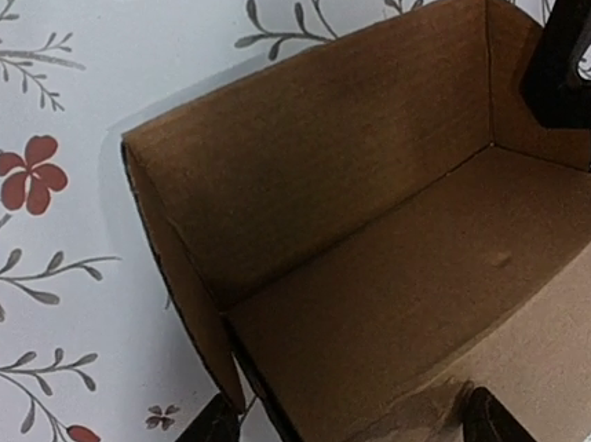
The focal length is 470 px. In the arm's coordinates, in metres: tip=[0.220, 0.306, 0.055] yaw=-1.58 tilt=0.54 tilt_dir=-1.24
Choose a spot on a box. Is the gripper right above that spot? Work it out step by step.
Box: at (372, 230)
Where the gripper would land: (350, 414)
Gap right in the image ≈ 0.029 m
Gap up in the image ≈ 0.025 m
Image right, in the arm's axes = (cos(yaw), sin(yaw)) = (cos(-1.58), sin(-1.58)) = (-0.009, -1.000)
Image up, in the arm's axes = (-sin(yaw), cos(yaw)) = (1.000, -0.009)
Move = gap right * image right + gap up * image up = 0.029 * (-0.009, -1.000) + 0.025 * (1.000, -0.009) = (0.025, -0.029) m
Target = tip + move = (0.220, 0.306) + (0.025, -0.029) = (0.245, 0.277) m
Distance to move = sqrt(0.025^2 + (-0.029)^2) = 0.038 m
Lined up (within 0.02 m)? 0.038 >= 0.02, so no
